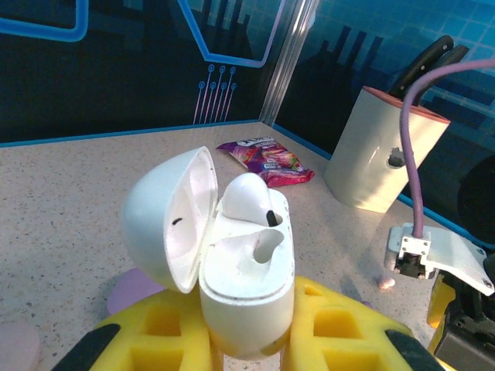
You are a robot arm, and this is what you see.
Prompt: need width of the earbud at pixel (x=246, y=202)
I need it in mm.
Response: That'd be about 13mm.

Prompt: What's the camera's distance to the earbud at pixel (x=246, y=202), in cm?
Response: Estimated at 7.8cm.

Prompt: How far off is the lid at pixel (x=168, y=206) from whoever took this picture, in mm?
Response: Depth: 60mm.

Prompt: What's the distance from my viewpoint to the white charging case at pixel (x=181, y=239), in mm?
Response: Its depth is about 66mm.

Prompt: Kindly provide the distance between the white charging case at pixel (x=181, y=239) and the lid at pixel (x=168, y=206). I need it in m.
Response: Around 0.010m.

